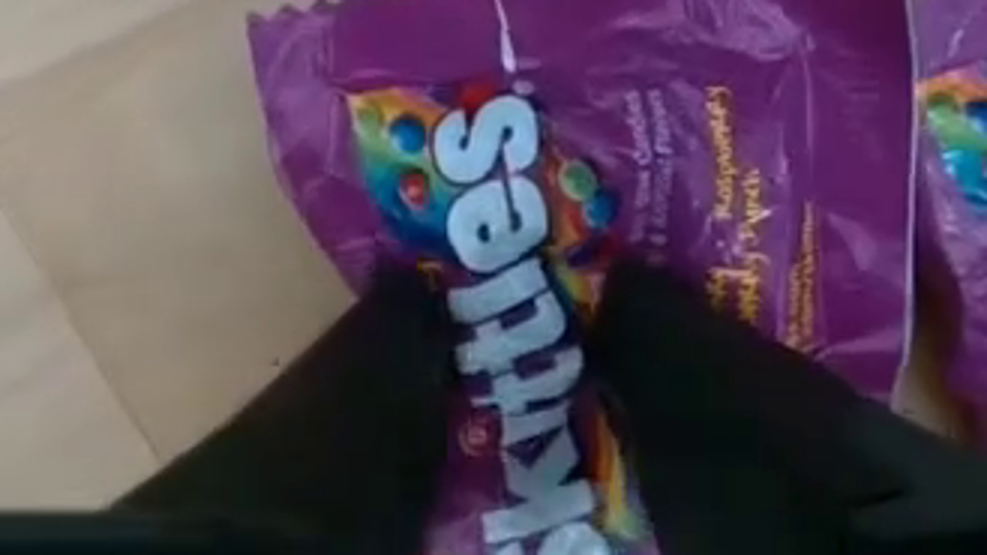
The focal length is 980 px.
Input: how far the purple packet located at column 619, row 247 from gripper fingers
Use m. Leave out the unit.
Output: 0.019
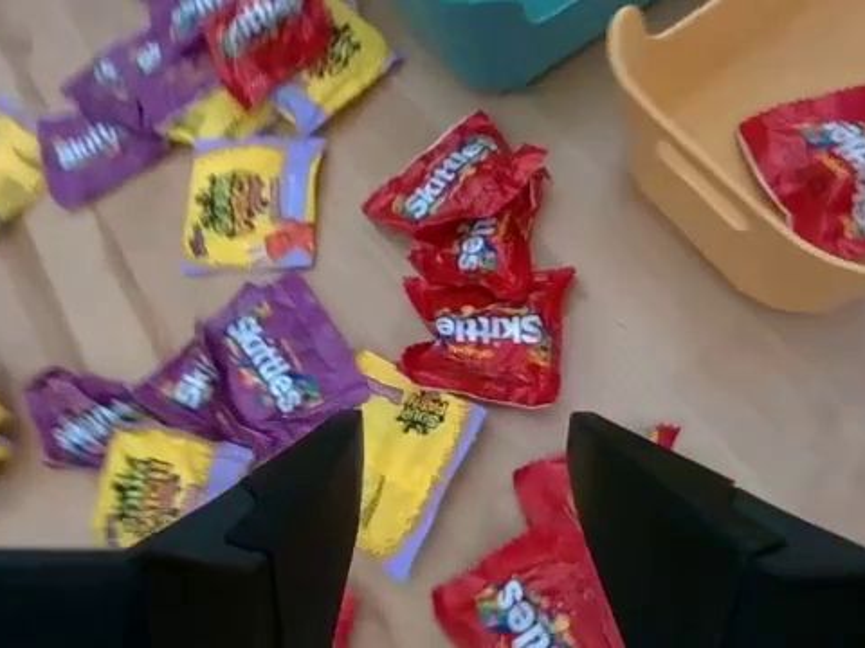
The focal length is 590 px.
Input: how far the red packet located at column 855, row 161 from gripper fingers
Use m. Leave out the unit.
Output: 0.236
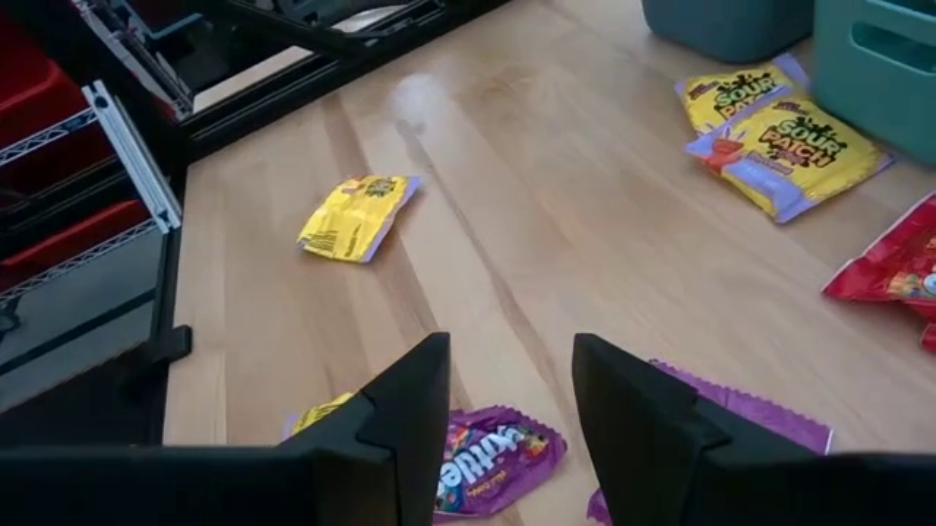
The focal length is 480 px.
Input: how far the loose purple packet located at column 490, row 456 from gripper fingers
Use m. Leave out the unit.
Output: 0.120
